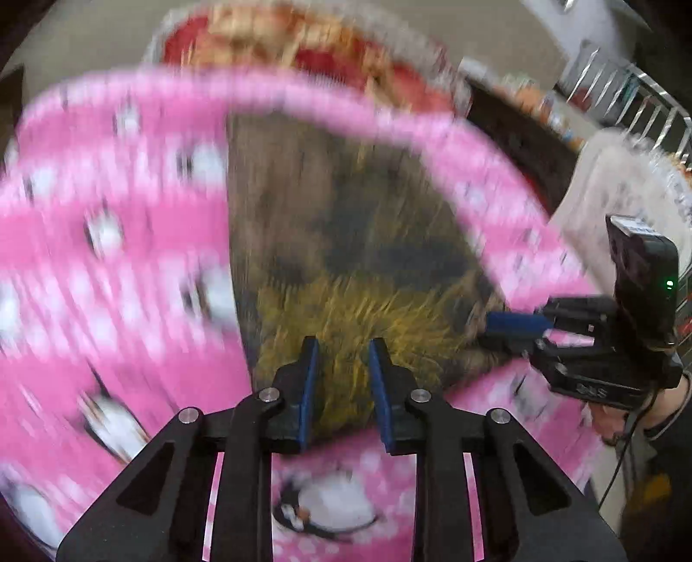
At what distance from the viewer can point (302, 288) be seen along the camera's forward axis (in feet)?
0.541

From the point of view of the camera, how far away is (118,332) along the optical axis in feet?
0.372

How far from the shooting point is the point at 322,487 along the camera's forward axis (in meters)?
0.110

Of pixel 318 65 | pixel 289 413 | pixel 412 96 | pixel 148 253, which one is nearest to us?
pixel 289 413

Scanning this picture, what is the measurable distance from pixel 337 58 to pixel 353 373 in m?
0.802

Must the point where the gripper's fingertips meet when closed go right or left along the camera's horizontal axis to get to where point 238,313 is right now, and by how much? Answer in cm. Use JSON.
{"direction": "left", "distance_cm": 6.3}

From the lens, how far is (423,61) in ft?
2.498

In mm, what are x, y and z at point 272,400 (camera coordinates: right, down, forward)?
(-21, 35, 73)

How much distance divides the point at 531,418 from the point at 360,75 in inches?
34.39

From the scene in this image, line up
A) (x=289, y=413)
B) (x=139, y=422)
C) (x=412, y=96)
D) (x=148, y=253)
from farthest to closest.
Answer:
(x=412, y=96), (x=148, y=253), (x=139, y=422), (x=289, y=413)

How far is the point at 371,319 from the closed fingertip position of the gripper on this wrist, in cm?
4.3

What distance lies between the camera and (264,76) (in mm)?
301

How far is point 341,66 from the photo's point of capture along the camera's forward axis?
1.884ft

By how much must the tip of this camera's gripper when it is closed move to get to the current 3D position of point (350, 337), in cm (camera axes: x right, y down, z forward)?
(0.5, -0.2, 2.7)

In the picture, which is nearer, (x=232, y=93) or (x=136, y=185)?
(x=136, y=185)

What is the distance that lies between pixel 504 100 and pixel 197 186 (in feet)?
4.730

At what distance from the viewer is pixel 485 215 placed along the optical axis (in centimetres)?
35.6

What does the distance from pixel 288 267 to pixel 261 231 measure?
3.6 cm

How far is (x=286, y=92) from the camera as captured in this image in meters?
0.275

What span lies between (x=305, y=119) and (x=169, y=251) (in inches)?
8.28

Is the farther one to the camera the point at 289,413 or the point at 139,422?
the point at 139,422

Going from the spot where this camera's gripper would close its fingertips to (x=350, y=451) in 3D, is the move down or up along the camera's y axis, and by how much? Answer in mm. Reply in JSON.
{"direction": "down", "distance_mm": 58}

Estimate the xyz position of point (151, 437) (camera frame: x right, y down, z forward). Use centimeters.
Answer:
(-9.7, 7.8, 9.2)

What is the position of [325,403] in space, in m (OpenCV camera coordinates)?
(-0.009, 0.065, 0.133)

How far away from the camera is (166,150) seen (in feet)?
0.610

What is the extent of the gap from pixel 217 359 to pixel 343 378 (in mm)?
71

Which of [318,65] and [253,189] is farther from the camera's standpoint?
[318,65]
